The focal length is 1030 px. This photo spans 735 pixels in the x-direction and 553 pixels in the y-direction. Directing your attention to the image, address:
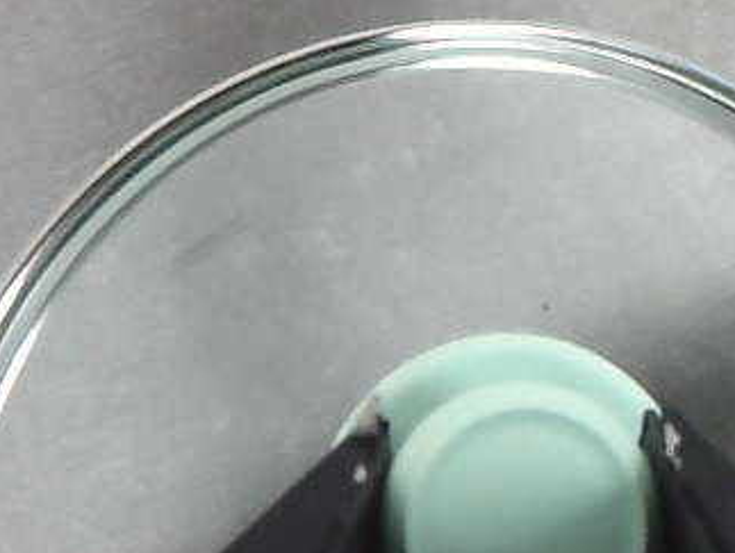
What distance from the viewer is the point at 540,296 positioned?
14.97 inches

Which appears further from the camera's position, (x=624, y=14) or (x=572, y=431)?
(x=624, y=14)

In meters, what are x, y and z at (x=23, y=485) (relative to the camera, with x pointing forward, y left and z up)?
(0.381, 0.115, -0.070)

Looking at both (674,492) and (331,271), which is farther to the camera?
(331,271)

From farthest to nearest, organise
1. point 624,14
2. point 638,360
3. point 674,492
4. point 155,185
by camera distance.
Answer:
point 624,14
point 638,360
point 155,185
point 674,492

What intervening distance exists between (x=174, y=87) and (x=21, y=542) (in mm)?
172

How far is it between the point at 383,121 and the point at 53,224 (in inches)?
9.59

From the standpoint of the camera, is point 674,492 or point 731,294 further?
point 731,294

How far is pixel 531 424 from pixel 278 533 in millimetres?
28

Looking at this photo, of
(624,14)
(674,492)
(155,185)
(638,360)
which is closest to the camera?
(674,492)

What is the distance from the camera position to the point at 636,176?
1.276 feet

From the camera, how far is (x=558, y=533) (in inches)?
4.06

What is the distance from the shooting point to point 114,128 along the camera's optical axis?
41.3cm

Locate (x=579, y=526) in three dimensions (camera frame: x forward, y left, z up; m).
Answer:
(0.103, -0.021, -0.025)

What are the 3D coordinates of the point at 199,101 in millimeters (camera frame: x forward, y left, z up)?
(158, 25, 26)

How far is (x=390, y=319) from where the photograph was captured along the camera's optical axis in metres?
0.378

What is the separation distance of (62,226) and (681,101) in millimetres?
95

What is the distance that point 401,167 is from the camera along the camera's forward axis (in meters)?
0.384

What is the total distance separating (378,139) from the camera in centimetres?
38.6

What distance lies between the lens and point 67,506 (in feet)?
1.238

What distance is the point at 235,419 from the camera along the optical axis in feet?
1.251

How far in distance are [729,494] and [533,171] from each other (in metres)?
0.301
